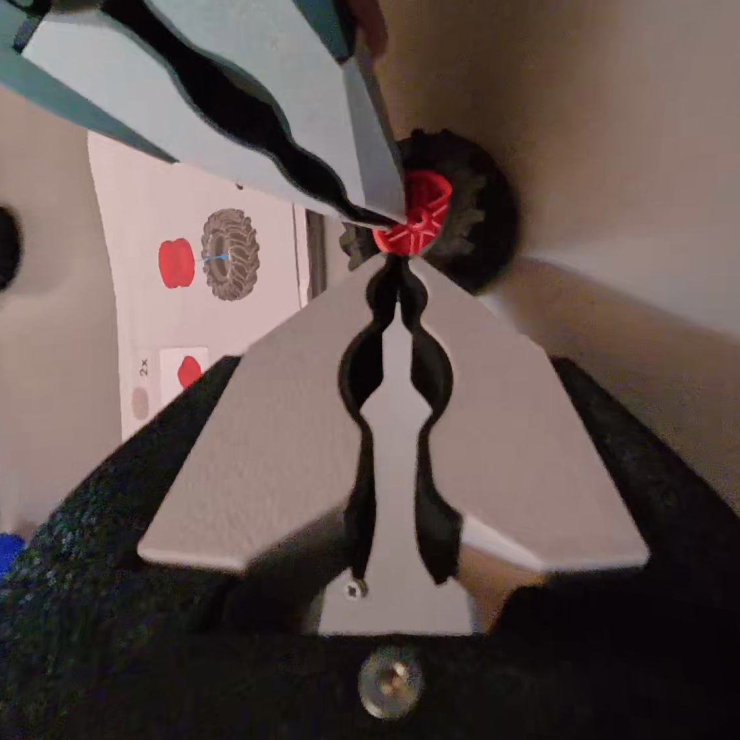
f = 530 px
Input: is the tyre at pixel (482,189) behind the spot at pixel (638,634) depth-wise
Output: Yes.
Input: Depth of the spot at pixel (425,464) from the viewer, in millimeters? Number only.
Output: 78
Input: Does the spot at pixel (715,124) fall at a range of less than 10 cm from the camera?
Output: No.
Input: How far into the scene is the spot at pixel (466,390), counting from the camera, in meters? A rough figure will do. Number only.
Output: 0.09
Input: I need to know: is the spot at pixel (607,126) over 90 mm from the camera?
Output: Yes.
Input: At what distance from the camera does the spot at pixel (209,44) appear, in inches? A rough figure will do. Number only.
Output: 4
